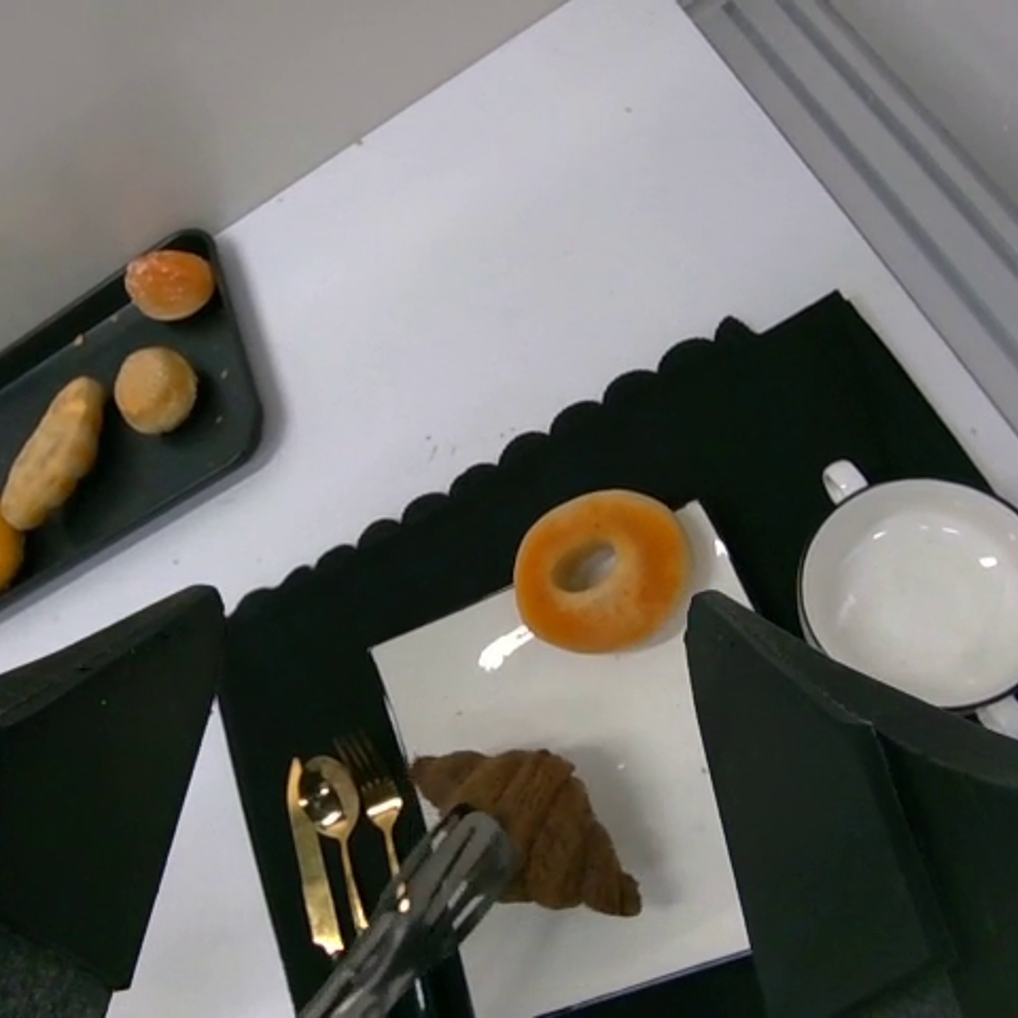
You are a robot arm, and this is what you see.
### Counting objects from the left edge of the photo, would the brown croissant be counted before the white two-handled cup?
yes

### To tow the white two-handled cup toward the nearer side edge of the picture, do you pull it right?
yes

